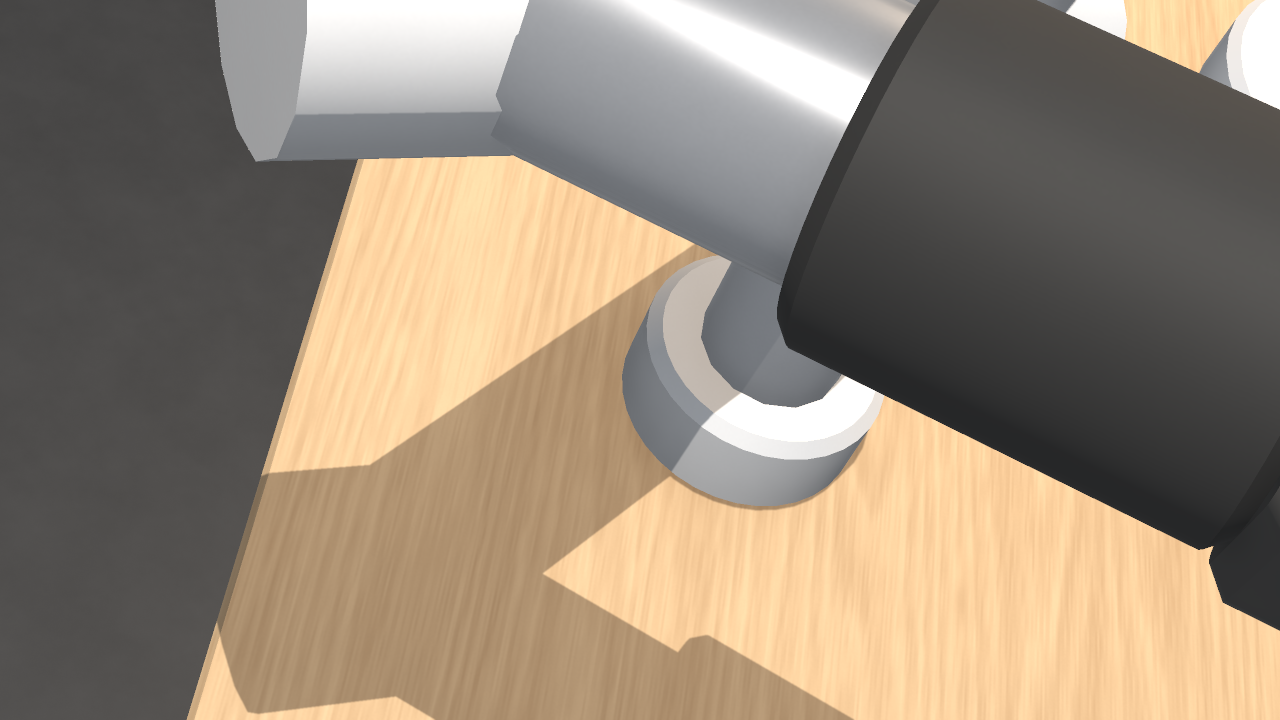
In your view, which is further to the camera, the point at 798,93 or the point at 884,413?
the point at 884,413

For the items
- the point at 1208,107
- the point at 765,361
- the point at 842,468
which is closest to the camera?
the point at 1208,107

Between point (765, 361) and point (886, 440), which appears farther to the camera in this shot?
point (886, 440)

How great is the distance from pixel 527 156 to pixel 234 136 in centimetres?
157.6

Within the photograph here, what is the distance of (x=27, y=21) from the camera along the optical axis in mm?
1866

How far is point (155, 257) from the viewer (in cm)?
175.8

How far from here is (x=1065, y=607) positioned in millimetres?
688

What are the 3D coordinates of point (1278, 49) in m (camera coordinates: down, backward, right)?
(-0.122, -0.839, 0.252)

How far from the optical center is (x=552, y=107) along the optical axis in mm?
314

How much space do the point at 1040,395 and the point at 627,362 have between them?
0.391m

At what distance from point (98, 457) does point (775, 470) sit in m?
1.079

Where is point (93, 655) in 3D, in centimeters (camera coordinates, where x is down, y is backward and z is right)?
(21.3, -153.4, -39.4)

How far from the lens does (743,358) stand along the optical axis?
645mm

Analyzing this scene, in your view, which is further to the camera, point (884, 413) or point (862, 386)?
point (884, 413)

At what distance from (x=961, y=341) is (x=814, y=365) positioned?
0.344m

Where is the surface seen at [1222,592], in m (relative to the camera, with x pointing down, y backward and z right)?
(0.035, -0.317, 0.087)

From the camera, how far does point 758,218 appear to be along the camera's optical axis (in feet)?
1.014

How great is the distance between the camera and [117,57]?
6.144 ft

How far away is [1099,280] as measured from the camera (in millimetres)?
286

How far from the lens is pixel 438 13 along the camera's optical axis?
30.5 centimetres

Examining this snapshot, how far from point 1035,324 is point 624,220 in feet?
1.465

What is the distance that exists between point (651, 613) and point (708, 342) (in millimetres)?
86

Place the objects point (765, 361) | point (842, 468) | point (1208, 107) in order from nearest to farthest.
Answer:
point (1208, 107) → point (765, 361) → point (842, 468)
